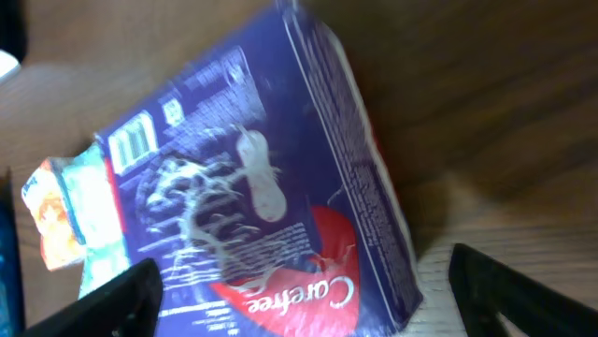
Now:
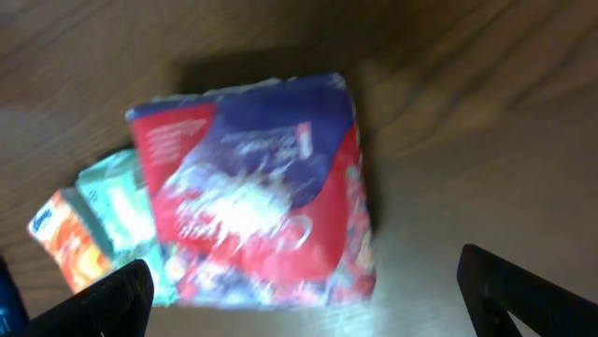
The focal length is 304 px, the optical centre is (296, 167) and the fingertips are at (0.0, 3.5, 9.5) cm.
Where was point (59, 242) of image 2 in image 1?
[40, 213]
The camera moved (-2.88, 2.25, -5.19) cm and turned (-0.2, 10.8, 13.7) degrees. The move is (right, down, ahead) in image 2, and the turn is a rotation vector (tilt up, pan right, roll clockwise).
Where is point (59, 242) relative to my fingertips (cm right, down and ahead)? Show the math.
In image 1: (40, 213)
Lens distortion: small
Without the rotation = (40, 213) rotated by (0.2, -10.8, -13.7) degrees = (-53, 300)
Disparity in x = -53 - 59 = -112 px
Pixels from centre = -53 - 296 = -349 px
Depth = (focal length * move right - pixels from centre * move ahead) / disparity = (304 * (-2.88) - (-349) * (-5.19)) / (-112) = (-875.52 - 1811.31) / (-112) = -2686.83 / (-112) = 24.0 cm
Right of the camera: about -19.0 cm
Down from the camera: about 6.0 cm
From the fingertips = (right, down, depth) - fingertips = (-19.0, 6.0, 24.0) - (0.0, 3.5, 9.5) = (-19.0, 2.5, 14.5) cm
Is that point where the fingertips would close? no
